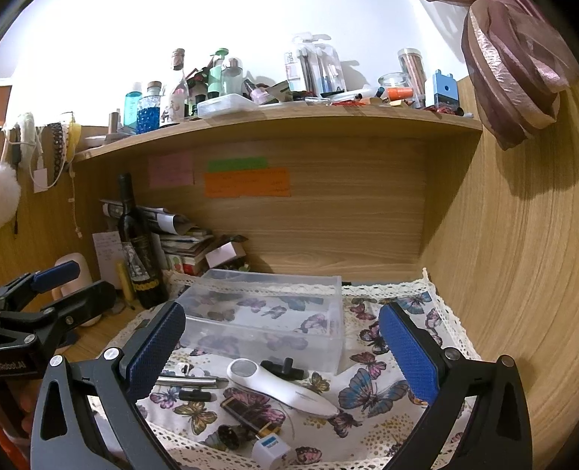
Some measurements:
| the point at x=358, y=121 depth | 0.282 m |
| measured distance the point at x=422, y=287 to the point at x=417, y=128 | 0.317 m |
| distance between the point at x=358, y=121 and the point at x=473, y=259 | 0.271 m |
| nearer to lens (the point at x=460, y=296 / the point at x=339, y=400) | The point at x=339, y=400 |
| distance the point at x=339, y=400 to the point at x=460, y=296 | 0.258 m |
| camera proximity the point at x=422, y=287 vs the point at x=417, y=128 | The point at x=417, y=128 |
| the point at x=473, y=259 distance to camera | 0.271 m |
